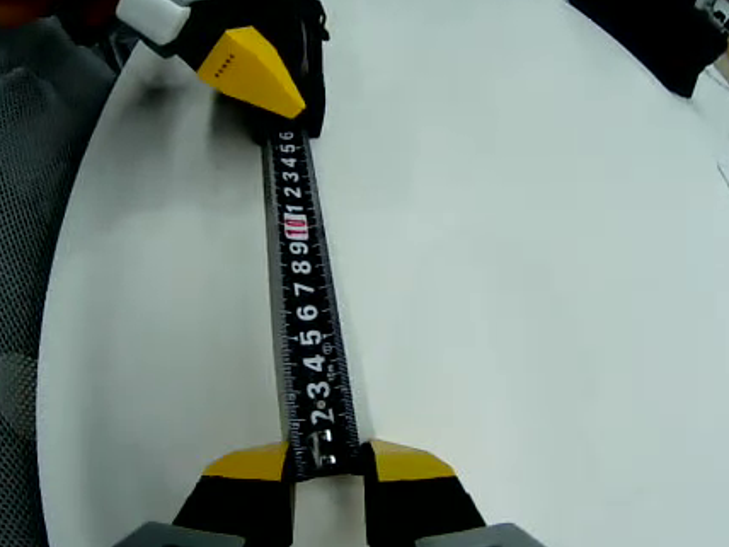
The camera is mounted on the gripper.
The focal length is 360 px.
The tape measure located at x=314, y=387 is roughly 23 millimeters across.
